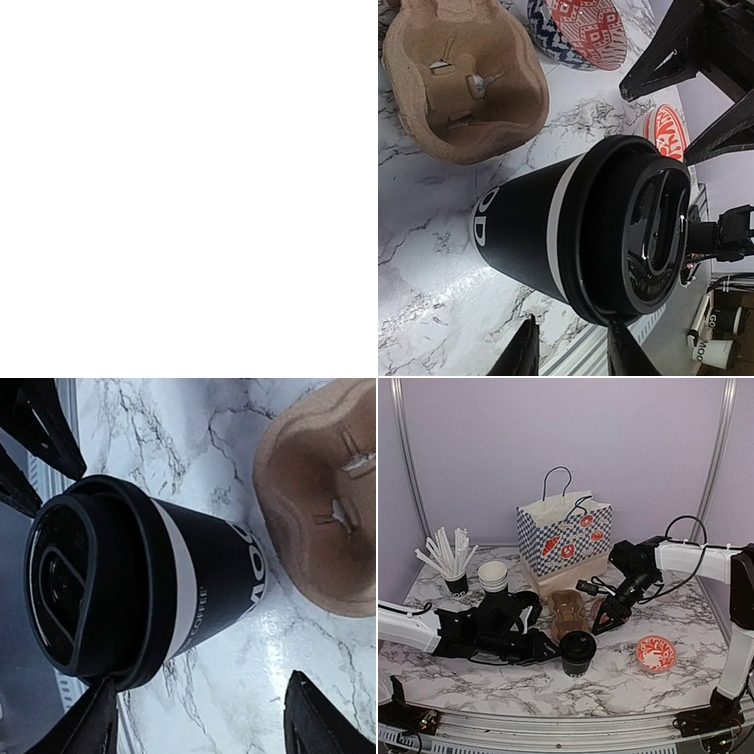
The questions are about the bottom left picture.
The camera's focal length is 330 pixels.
pointing at the cup at x=176, y=576: required horizontal and vertical move
In inches, please. Leave out the unit. Positive means left and down.
=> (0, -1)
1.8 inches forward along the gripper axis — would that still leave it short of the cup at x=176, y=576?
=> no
